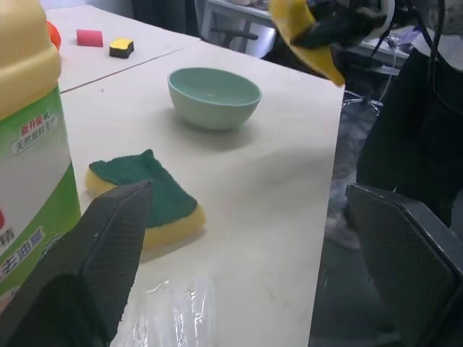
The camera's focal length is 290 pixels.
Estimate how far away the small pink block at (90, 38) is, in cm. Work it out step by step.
Physical span ~ 4.8 cm
Opposite edges: (77, 38), (102, 38)
Apparent span = 102 - 77 = 25 px
Distance = focal length * physical span / apparent span = 290 * 4.8 / 25 = 55.7 cm
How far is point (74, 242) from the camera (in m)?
0.061
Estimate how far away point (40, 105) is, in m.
0.103
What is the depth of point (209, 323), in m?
0.204
